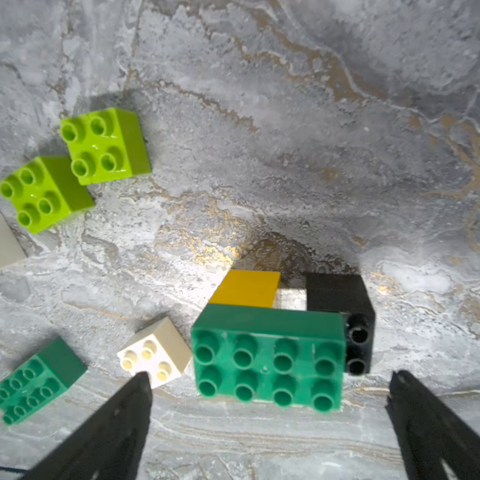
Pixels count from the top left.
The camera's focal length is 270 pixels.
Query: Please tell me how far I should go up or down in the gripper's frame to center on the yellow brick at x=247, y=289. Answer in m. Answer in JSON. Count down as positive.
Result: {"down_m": -0.006}
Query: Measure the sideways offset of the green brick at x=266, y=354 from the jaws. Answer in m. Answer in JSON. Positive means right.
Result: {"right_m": -0.004}
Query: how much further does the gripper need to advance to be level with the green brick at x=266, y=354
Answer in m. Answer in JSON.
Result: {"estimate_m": 0.010}
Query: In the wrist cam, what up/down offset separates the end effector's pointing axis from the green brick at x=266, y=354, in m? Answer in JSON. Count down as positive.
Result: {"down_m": -0.004}
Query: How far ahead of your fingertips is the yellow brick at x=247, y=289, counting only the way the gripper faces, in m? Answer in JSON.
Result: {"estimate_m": 0.046}
